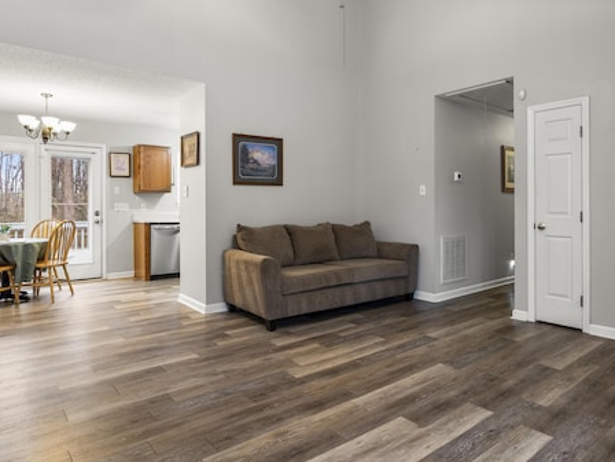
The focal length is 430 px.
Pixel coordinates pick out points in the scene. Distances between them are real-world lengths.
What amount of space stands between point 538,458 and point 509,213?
4.40 m

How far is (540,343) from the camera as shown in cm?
344

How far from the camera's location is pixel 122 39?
12.7ft

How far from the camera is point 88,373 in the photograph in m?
2.92

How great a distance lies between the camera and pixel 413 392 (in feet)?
8.45

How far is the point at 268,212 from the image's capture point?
4.90 m

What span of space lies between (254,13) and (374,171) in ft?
7.62

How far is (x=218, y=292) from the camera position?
454 centimetres

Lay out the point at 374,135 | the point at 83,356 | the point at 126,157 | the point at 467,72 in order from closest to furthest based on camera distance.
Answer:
the point at 83,356
the point at 467,72
the point at 374,135
the point at 126,157

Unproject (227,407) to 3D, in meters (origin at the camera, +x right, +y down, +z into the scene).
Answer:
(-0.43, 0.95, 2.42)

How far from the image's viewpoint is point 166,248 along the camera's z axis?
6.59 meters

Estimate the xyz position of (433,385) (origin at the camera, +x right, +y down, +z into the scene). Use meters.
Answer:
(0.76, 0.93, 2.67)

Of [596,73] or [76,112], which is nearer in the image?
[596,73]

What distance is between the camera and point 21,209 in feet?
19.5

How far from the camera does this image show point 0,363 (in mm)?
3086

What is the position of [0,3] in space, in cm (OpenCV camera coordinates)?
(-239, -177, 330)

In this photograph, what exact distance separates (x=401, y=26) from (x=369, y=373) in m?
4.08

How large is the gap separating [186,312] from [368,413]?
2.69m

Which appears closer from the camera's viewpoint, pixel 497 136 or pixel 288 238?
pixel 288 238

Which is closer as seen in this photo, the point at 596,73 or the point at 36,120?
the point at 596,73

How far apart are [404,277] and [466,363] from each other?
1878 millimetres

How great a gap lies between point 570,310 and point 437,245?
4.74ft

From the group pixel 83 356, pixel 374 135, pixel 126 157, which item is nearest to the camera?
pixel 83 356
